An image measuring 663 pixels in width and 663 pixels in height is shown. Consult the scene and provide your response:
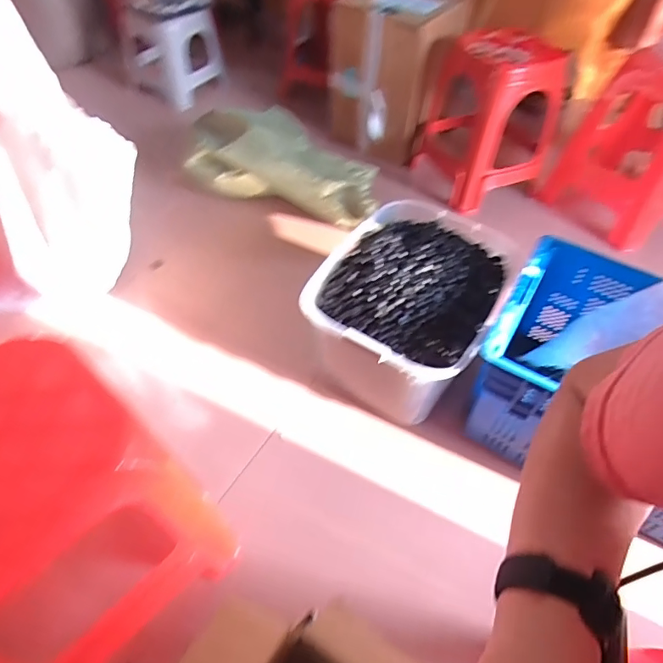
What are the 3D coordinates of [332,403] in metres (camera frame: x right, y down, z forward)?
(0.003, 0.168, 1.148)

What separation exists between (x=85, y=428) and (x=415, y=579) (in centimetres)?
65.5

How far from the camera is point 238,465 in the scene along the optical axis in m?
1.053

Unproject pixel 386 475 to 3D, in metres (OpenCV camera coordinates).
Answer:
(0.119, 0.314, 1.080)

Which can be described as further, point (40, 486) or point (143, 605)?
point (143, 605)

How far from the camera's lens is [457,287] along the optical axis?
1037mm

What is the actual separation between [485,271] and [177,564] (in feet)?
2.713

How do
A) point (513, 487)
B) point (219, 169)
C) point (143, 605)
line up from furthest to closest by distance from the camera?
1. point (219, 169)
2. point (513, 487)
3. point (143, 605)

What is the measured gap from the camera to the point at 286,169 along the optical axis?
136.2 centimetres

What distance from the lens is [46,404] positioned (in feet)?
1.910

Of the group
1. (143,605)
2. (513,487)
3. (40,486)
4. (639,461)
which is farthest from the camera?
(513,487)

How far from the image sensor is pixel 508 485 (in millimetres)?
1041

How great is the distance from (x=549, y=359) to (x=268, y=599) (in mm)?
751

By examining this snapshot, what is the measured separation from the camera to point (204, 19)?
170.0 centimetres

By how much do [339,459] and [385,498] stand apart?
147 mm

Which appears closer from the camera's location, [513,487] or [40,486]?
[40,486]

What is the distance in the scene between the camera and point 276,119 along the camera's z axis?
1404 mm

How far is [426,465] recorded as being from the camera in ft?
3.564

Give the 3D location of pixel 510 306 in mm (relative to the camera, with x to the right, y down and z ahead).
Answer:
(342, -48, 945)

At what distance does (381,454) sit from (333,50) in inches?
55.91

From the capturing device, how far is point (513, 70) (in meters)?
1.390

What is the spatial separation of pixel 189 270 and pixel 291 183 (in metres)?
0.378

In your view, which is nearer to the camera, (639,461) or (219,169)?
(639,461)
